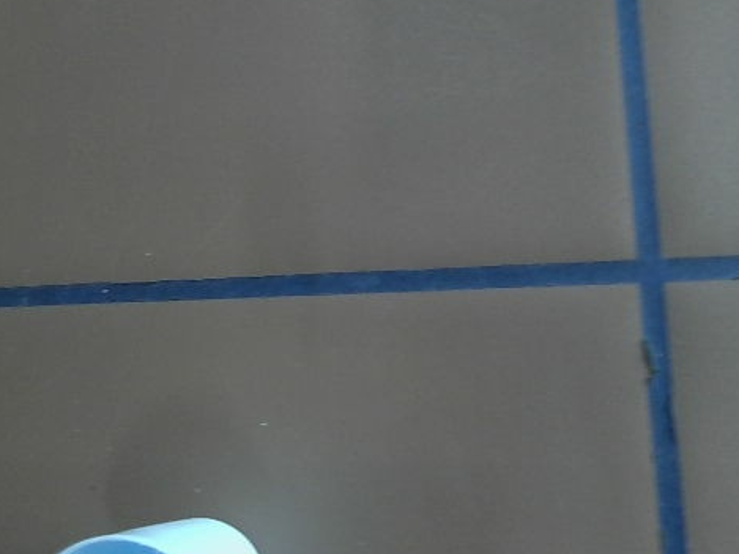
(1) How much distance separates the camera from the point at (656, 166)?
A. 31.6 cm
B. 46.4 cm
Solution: A. 31.6 cm
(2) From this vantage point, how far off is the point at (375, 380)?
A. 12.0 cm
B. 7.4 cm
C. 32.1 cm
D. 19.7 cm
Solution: C. 32.1 cm
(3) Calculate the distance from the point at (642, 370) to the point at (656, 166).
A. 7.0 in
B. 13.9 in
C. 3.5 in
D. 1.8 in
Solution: C. 3.5 in
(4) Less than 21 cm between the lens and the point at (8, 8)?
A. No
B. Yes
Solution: A. No
